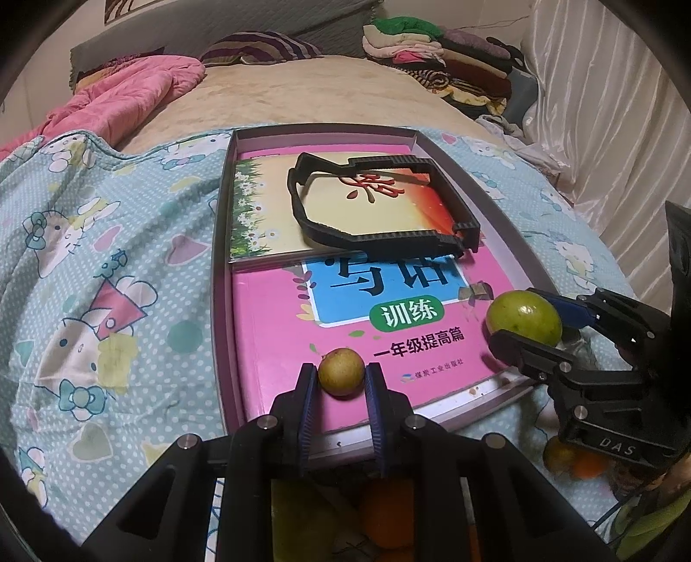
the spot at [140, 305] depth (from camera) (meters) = 0.129
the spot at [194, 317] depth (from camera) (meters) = 0.137
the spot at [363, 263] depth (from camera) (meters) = 0.178
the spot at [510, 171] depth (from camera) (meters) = 0.329
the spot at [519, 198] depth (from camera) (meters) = 0.281
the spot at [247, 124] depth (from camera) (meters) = 0.302
